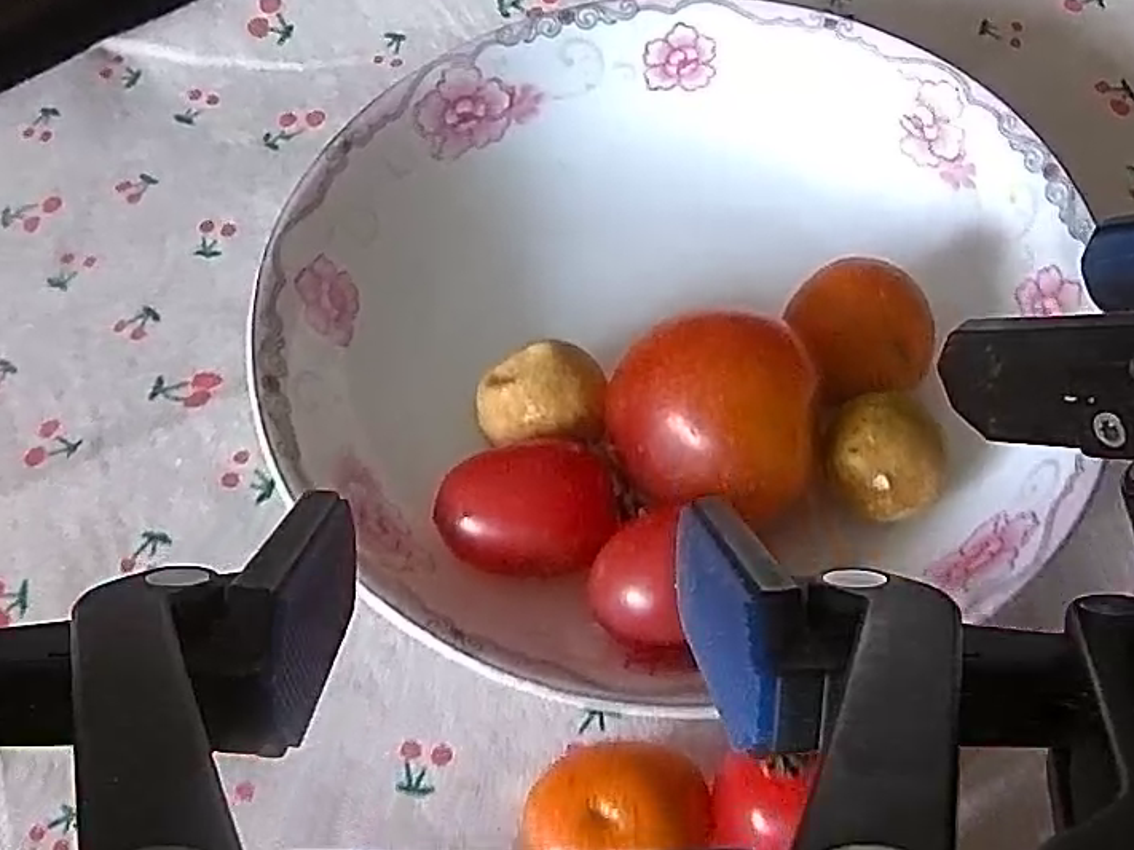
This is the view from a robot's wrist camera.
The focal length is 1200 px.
**Question:** Putting the large tomato @ column 716, row 393 and the red tomato @ column 530, row 507 in a lunchbox without changing their sideways order in the image, on which side does the large tomato @ column 716, row 393 end up: left or right?
**Answer:** right

**Question:** Which piece, right or left, would the red tomato @ column 530, row 507 land in if the picture were sliced top to bottom at a point between the large tomato @ column 716, row 393 and the red tomato @ column 530, row 507?
**Answer:** left

